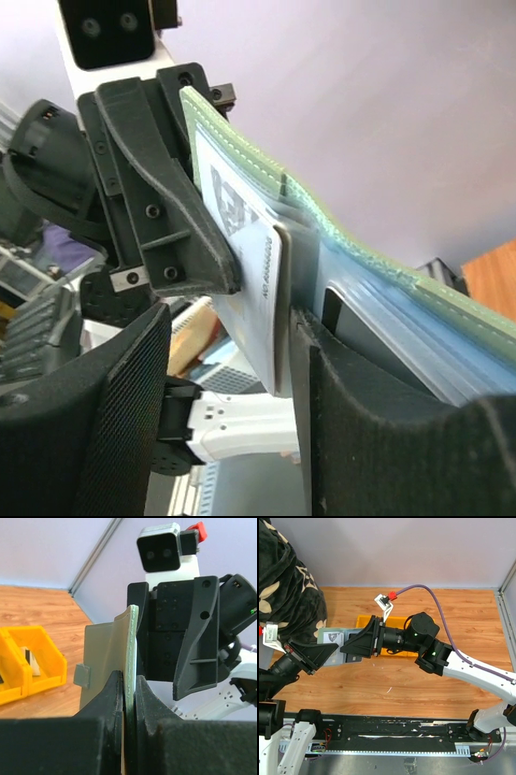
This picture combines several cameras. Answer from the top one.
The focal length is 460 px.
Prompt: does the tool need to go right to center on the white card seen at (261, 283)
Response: yes

